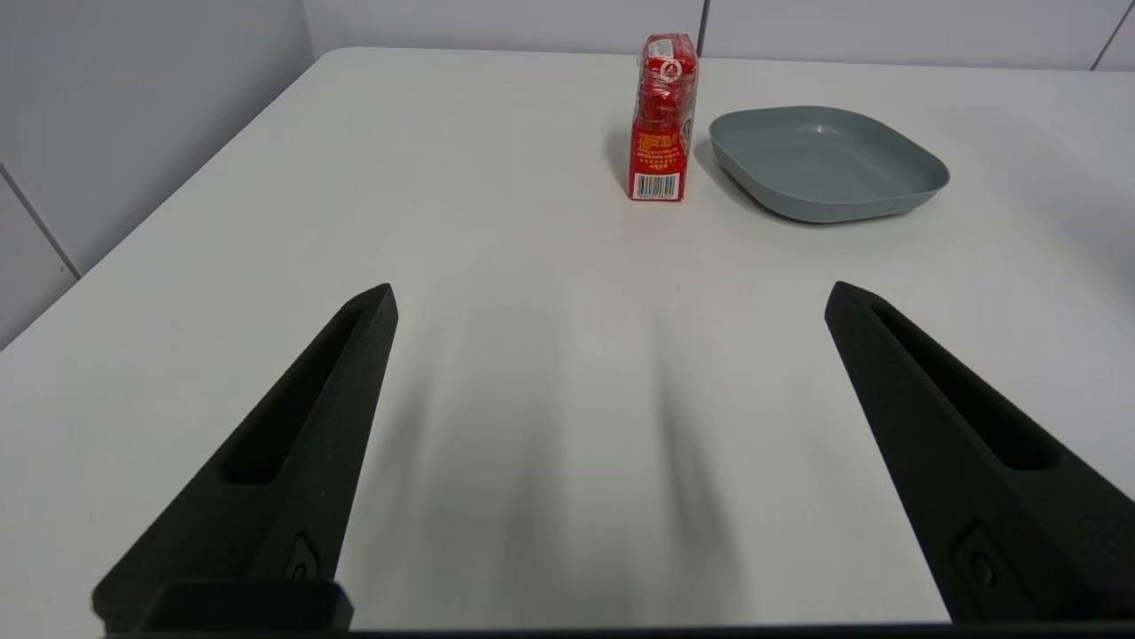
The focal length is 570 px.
| object width the carton at column 661, row 114 | 3.4 centimeters |
| the carton at column 661, row 114 maximum length | 9.4 centimeters |
| depth of the plate at column 824, row 159 | 40.6 centimeters |
